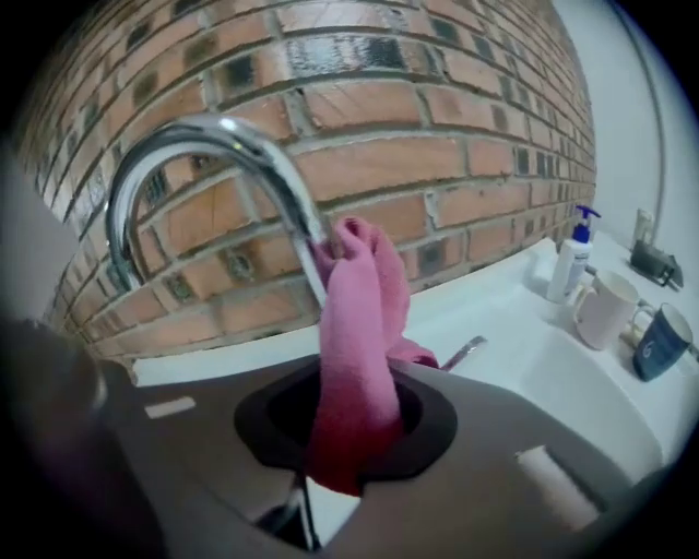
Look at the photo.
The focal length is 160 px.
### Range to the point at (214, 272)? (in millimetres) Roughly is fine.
151

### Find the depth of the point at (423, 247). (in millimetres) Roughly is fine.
190

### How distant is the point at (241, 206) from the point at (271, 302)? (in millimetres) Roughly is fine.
109

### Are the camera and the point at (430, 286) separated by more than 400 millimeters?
no

